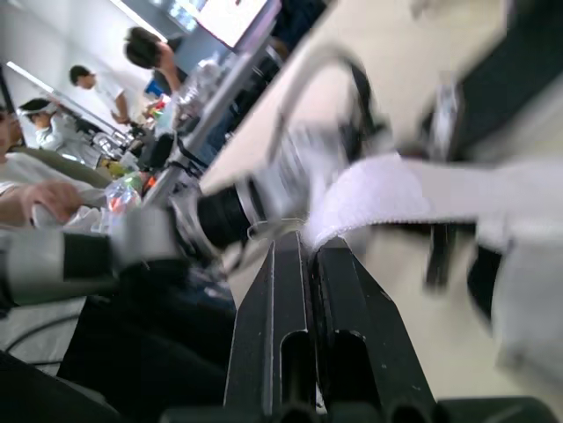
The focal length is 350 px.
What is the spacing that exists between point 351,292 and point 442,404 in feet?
0.078

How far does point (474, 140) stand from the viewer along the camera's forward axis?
224 mm

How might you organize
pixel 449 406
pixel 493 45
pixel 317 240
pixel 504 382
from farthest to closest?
pixel 493 45
pixel 504 382
pixel 317 240
pixel 449 406

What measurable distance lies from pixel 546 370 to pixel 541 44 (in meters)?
0.197

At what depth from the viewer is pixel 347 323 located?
6.2 cm

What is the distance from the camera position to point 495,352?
173 millimetres

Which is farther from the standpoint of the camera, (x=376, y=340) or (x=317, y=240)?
(x=317, y=240)

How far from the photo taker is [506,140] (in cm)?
21.7

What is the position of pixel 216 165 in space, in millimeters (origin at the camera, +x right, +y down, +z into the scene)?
(-137, -98, 712)

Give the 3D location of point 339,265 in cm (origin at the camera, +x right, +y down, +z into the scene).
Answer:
(1.2, 1.2, 7.5)

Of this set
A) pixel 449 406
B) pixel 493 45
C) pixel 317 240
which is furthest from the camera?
pixel 493 45

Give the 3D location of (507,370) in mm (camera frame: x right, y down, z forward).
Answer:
(109, 77, 166)

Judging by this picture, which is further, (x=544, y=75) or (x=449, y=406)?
(x=544, y=75)

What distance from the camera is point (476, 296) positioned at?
0.189 meters

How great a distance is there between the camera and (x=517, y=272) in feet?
0.511

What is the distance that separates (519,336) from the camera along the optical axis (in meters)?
0.162

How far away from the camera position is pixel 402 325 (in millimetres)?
64

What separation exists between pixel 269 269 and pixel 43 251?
277 mm

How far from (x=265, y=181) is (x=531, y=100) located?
186mm

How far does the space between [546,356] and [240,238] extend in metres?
0.215

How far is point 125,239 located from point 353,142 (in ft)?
0.675

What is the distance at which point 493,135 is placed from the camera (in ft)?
0.713

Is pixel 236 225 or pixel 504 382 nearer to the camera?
pixel 504 382
